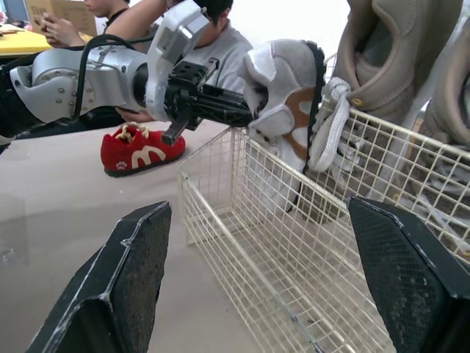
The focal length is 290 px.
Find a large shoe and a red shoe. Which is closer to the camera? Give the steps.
Large shoe: at (283, 71), depth ≈ 21.8 cm
Red shoe: at (136, 148), depth ≈ 47.1 cm
Comparison: 21.8 < 47.1
Closer to the camera: large shoe
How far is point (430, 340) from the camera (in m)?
0.06
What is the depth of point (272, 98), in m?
0.23
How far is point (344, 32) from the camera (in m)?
0.25
